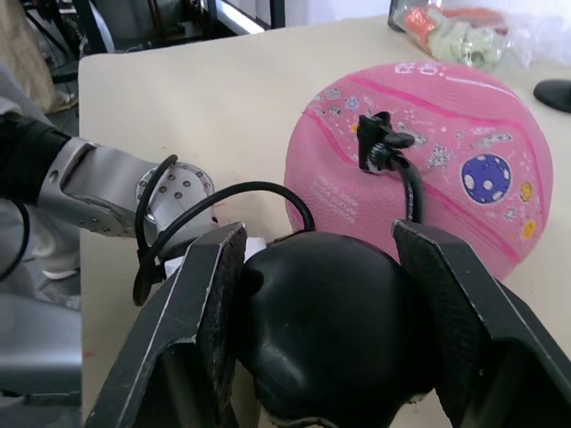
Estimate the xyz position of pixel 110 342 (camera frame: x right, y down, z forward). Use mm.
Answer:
(-129, 98, 253)

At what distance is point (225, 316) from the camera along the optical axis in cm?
7.2

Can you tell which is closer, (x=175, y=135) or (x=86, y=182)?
(x=86, y=182)

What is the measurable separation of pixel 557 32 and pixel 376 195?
22.21 inches

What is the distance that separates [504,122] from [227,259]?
0.167 meters

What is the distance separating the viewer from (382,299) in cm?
7.1

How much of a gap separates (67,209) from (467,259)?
0.256 meters

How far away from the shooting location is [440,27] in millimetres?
584

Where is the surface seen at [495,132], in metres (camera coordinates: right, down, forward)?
(0.104, -0.039, 0.172)

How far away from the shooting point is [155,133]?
466 mm

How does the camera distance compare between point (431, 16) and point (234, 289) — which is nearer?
point (234, 289)

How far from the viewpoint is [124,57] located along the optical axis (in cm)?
68.1

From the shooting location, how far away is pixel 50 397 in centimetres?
39.0

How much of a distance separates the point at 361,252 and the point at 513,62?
59.6cm

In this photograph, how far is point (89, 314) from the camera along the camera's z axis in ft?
0.884

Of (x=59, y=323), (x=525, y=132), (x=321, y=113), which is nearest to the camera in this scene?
(x=525, y=132)

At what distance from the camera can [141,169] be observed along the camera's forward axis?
0.256 m

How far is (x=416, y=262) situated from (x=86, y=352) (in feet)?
0.843

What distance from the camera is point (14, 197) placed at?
236mm

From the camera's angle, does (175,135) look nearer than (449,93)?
No

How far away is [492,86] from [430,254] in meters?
0.159

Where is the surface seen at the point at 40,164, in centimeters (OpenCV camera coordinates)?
(-16.5, -3.0, 23.1)

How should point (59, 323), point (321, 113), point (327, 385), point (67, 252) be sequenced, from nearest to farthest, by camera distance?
point (327, 385) → point (321, 113) → point (59, 323) → point (67, 252)
